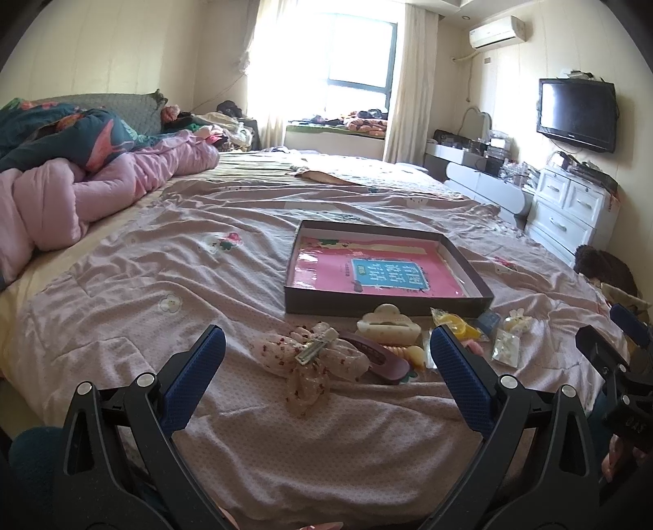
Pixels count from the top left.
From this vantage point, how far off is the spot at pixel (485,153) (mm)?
1945 mm
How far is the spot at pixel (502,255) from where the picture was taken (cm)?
50.3 cm
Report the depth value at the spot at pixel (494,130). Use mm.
1815 mm
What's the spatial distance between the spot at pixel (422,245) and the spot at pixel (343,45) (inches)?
136.9 in
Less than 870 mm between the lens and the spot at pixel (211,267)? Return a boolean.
true
